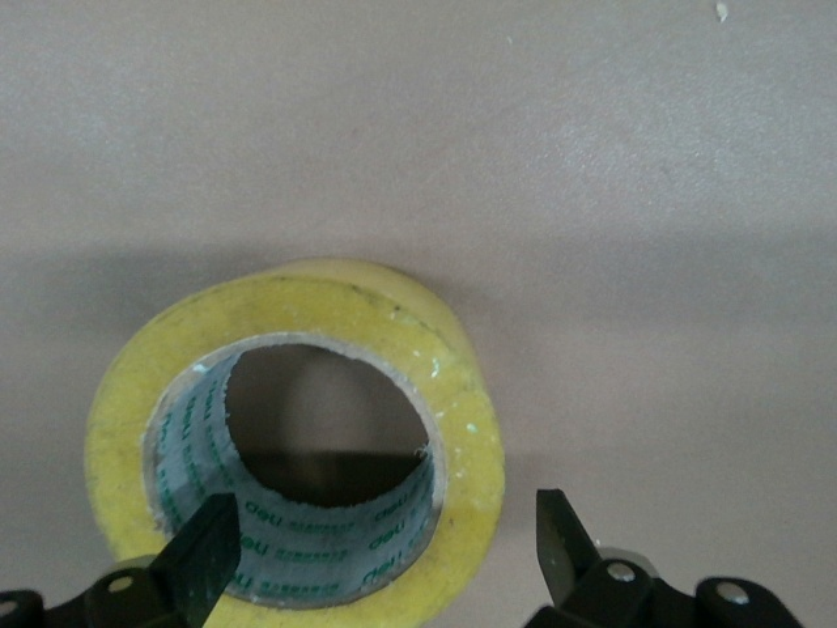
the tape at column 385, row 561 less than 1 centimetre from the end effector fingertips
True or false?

False.

